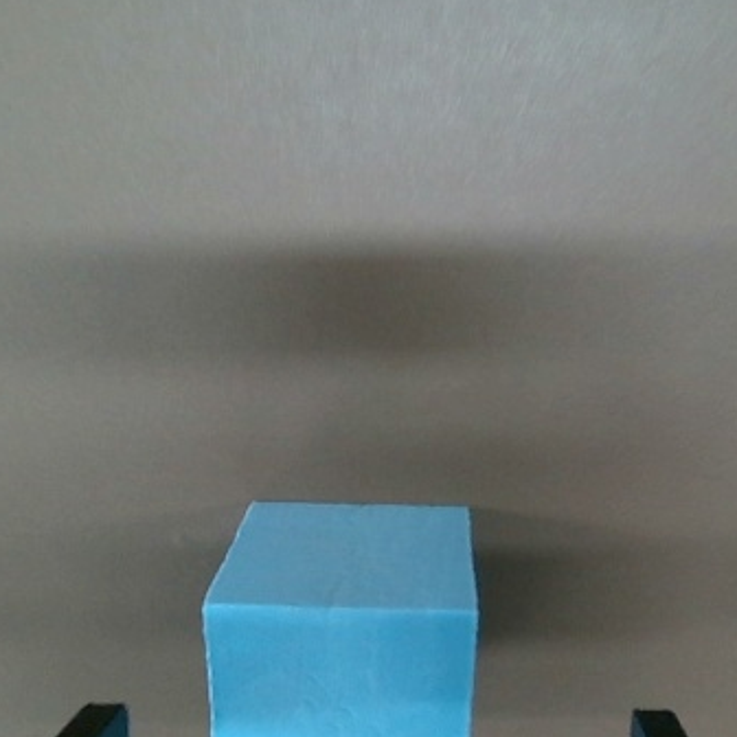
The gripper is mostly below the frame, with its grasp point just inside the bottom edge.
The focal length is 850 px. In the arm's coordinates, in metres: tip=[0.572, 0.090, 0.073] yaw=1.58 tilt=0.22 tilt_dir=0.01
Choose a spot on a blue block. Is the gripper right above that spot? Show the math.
Blue block: pixel (338, 613)
Where the gripper would land: (390, 643)
Offset right in the picture ≈ -0.012 m
Offset up in the picture ≈ 0.007 m
Picture right, in the arm's axes = (cos(yaw), sin(yaw)) = (cos(1.58), sin(1.58)) = (-0.009, 1.000)
Picture up, in the arm's axes = (-sin(yaw), cos(yaw)) = (-1.000, -0.009)
Move = offset right × picture right + offset up × picture up = -0.012 × (-0.009, 1.000) + 0.007 × (-1.000, -0.009) = (-0.007, -0.012) m
Goal = tip + move = (0.572, 0.090) + (-0.007, -0.012) = (0.565, 0.078) m
Distance to move = √((-0.007)² + (-0.012)²) = 0.014 m
Lined up (within 0.02 m)? 0.014 < 0.02, so yes
